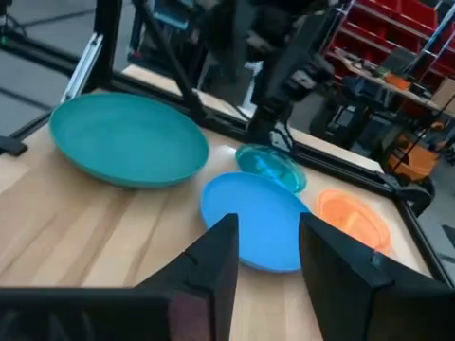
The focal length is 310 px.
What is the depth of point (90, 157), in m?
0.45
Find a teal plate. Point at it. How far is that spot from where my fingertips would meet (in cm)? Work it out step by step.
Where the fingertips would meet: pixel (267, 224), depth ~ 10.9 cm
Teal plate: pixel (134, 142), depth ~ 51.8 cm
Ahead = object depth - fingertip depth = 51.8 - 10.9 = 40.9 cm
Right of the fingertips ~ -18.6 cm
Down from the fingertips ~ -6.9 cm
Straight-line distance = sqrt(ahead**2 + right**2 + down**2) = sqrt(40.9**2 + (-18.6)**2 + (-6.9)**2) = 45.5 cm
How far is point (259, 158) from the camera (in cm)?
62.4
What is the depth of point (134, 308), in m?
0.04
